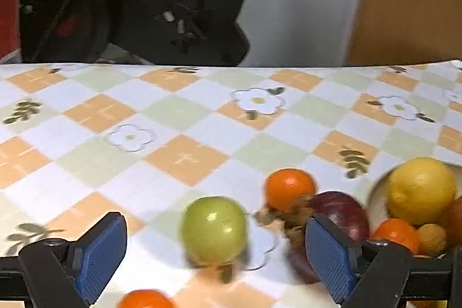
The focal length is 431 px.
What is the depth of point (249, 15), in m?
1.357
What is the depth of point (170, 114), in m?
0.440
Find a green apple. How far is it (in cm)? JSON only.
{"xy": [214, 228], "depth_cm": 26.8}
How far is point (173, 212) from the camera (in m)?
0.326
